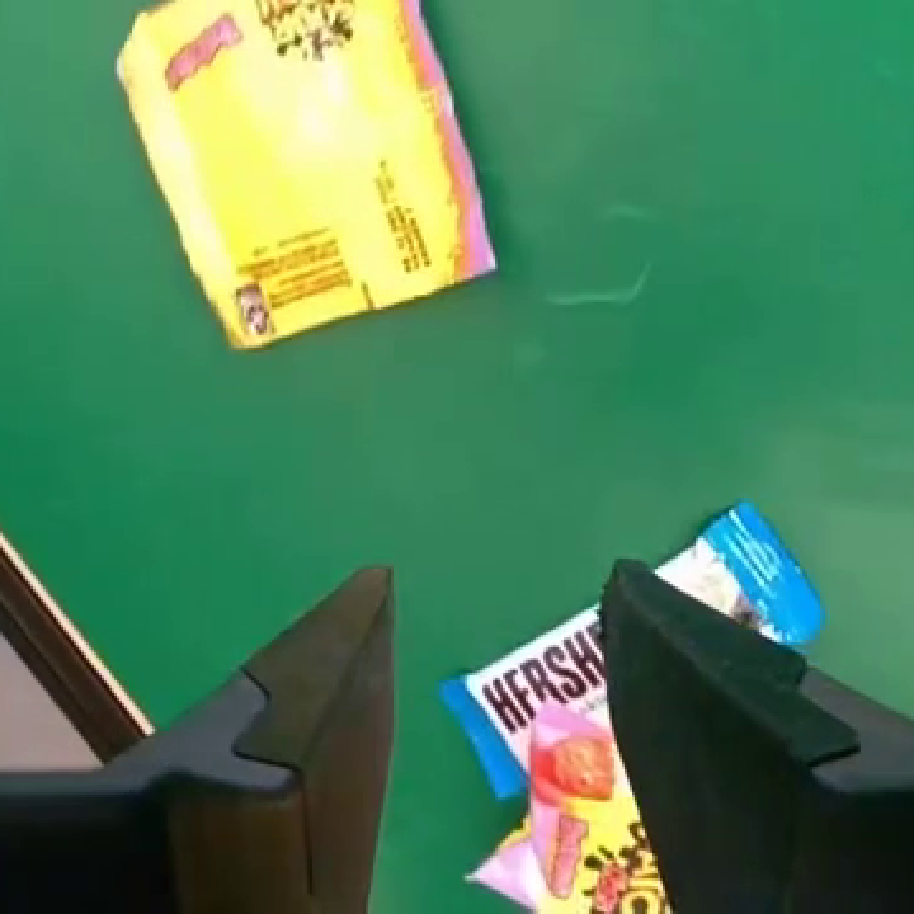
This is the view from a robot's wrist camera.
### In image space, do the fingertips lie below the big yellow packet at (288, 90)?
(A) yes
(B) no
A

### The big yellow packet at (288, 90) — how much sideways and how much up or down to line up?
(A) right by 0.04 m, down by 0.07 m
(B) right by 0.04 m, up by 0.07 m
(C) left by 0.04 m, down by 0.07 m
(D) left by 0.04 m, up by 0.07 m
D

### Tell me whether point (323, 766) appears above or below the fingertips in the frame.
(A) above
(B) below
B

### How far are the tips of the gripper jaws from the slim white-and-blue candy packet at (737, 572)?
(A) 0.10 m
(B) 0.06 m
A

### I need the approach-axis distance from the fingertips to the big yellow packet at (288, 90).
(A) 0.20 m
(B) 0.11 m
B

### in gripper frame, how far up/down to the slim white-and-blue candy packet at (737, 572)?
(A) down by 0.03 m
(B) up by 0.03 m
A

